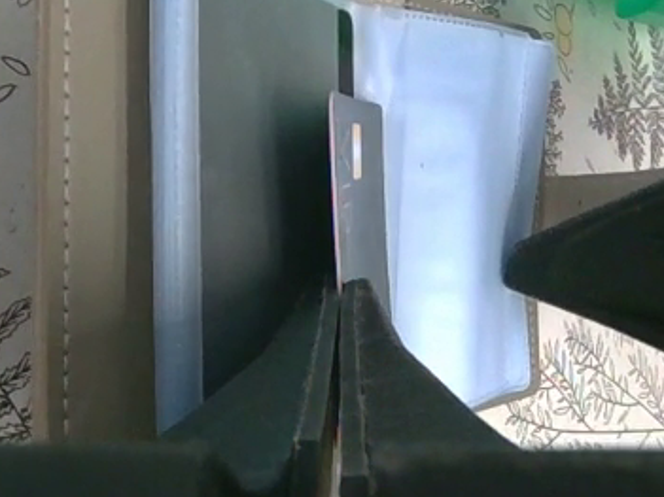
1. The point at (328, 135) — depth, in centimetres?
15.3
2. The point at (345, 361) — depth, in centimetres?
10.6
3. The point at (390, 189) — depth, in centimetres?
18.0
